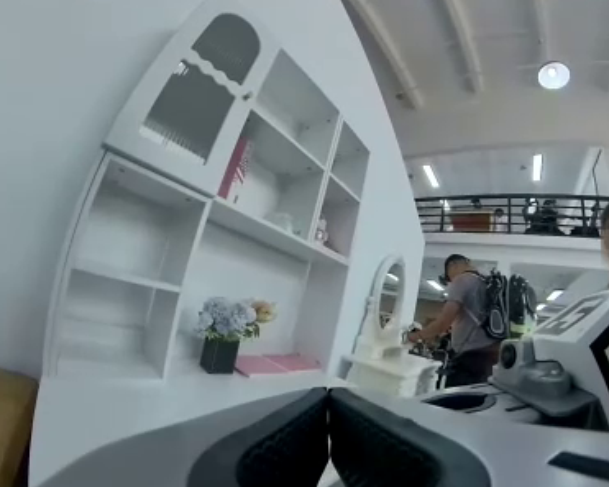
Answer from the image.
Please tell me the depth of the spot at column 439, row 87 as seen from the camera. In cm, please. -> 481.8
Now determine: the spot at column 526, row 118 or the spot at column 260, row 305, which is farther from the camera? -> spot at column 526, row 118
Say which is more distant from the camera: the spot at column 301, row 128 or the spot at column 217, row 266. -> spot at column 301, row 128
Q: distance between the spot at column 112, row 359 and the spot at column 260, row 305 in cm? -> 47.3
